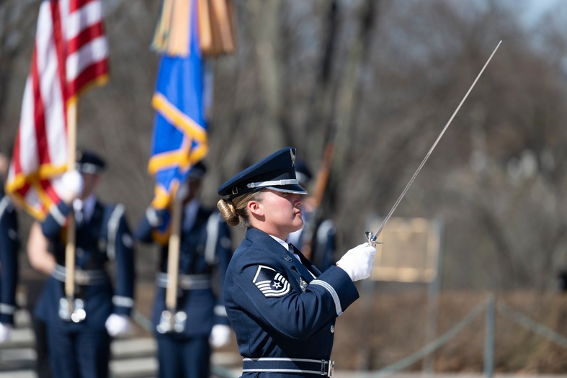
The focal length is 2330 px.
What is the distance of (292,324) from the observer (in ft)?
26.5

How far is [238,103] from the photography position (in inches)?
1354

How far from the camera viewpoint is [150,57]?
109ft

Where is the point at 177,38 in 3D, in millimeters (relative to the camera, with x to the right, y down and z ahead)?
(-849, -1207, 18646)

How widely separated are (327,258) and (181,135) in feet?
6.00

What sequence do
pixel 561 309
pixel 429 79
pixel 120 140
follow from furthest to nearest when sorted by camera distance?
pixel 429 79
pixel 120 140
pixel 561 309

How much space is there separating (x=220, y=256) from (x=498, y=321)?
1417 centimetres

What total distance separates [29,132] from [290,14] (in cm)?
1954

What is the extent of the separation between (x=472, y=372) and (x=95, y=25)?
14064 mm

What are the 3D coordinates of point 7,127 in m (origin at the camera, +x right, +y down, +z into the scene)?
(-4.30, -0.96, 36.22)

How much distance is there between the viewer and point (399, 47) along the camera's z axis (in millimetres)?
53458

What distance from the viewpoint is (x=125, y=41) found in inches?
1348

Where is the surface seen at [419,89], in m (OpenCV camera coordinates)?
(2.89, -2.11, 49.45)

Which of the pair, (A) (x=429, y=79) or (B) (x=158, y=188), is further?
(A) (x=429, y=79)

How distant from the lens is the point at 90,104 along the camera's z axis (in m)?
35.5

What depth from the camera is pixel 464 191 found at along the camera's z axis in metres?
48.8

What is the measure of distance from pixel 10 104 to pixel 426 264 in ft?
28.3

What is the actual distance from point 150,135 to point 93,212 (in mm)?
18823

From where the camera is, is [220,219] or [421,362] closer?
[220,219]

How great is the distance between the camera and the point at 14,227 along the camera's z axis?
50.1 ft

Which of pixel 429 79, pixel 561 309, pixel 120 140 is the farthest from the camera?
pixel 429 79

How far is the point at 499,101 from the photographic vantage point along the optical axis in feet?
177
